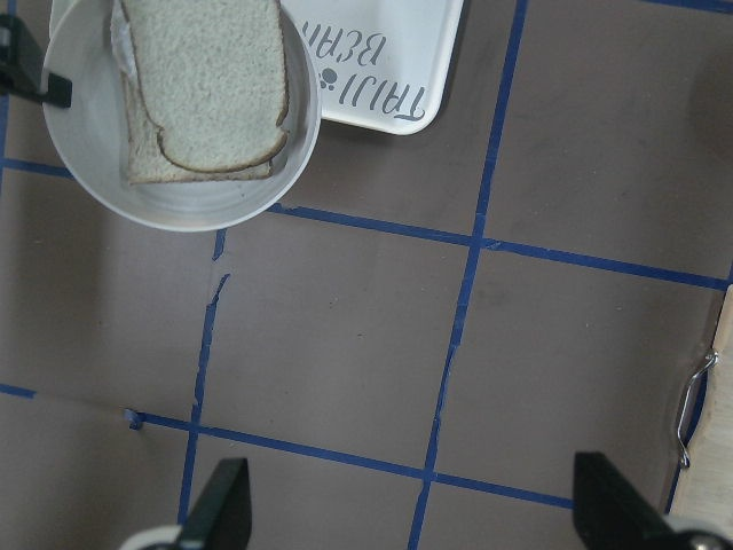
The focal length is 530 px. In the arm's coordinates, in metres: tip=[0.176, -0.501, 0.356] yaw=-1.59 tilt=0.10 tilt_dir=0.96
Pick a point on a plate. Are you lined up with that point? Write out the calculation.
Plate: pixel (87, 132)
Going straight down, the gripper lands at: (414, 313)
Offset right in the picture ≈ -0.230 m
Offset up in the picture ≈ 0.154 m
Picture right, in the arm's axes = (cos(yaw), sin(yaw)) = (cos(-1.59), sin(-1.59)) = (-0.019, -1.000)
Picture up, in the arm's axes = (-sin(yaw), cos(yaw)) = (1.000, -0.019)
Move = offset right * picture right + offset up * picture up = -0.230 * (-0.019, -1.000) + 0.154 * (1.000, -0.019) = (0.158, 0.227) m
New position = tip + move = (0.176, -0.501) + (0.158, 0.227) = (0.334, -0.274) m
Length of the move = sqrt(0.158^2 + 0.227^2) = 0.277 m
Lined up (within 0.02 m)? 0.277 >= 0.02, so no
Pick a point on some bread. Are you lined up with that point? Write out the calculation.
Bread: pixel (210, 56)
Going straight down, the gripper lands at: (414, 313)
Offset right in the picture ≈ -0.132 m
Offset up in the picture ≈ 0.197 m
Picture right, in the arm's axes = (cos(yaw), sin(yaw)) = (cos(-1.59), sin(-1.59)) = (-0.019, -1.000)
Picture up, in the arm's axes = (-sin(yaw), cos(yaw)) = (1.000, -0.019)
Move = offset right * picture right + offset up * picture up = -0.132 * (-0.019, -1.000) + 0.197 * (1.000, -0.019) = (0.200, 0.128) m
New position = tip + move = (0.176, -0.501) + (0.200, 0.128) = (0.376, -0.373) m
Length of the move = sqrt(0.200^2 + 0.128^2) = 0.237 m
Lined up (within 0.02 m)? 0.237 >= 0.02, so no
